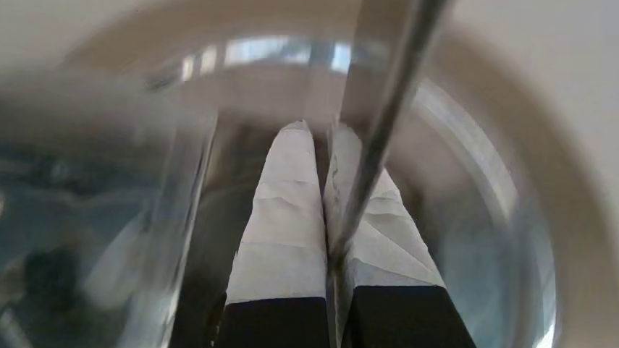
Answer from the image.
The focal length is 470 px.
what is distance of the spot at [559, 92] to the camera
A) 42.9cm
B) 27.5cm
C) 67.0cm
B
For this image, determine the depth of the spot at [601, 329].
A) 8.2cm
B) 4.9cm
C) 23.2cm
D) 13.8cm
C
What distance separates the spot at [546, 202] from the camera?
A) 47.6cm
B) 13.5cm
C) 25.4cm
C
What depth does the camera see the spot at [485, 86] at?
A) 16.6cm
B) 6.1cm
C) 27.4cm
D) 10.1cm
C
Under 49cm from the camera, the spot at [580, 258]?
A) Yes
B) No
A
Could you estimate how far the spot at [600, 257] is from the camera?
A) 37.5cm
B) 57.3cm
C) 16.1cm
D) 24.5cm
D
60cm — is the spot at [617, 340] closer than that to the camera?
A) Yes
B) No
A
